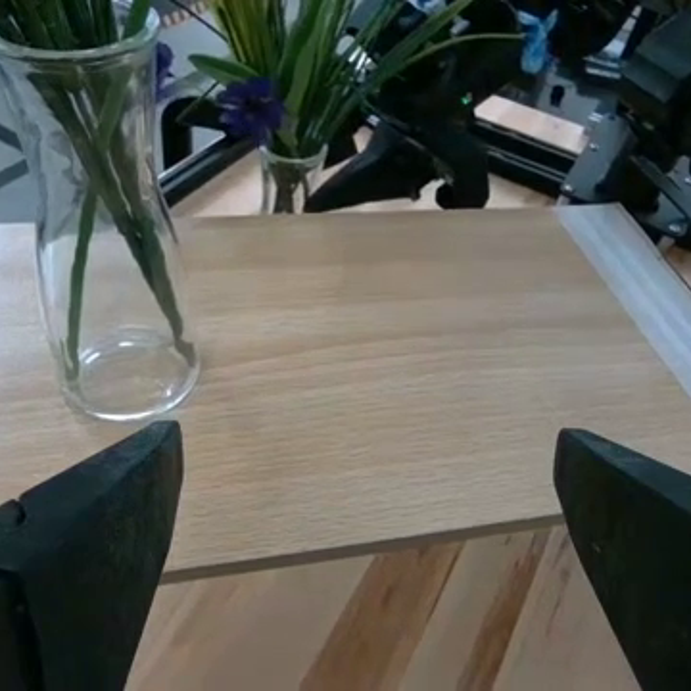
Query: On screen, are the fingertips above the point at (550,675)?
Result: yes
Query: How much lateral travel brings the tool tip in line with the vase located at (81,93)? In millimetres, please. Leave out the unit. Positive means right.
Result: -74
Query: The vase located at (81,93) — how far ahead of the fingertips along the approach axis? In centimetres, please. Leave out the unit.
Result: 7.9
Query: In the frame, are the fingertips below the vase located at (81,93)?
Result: yes
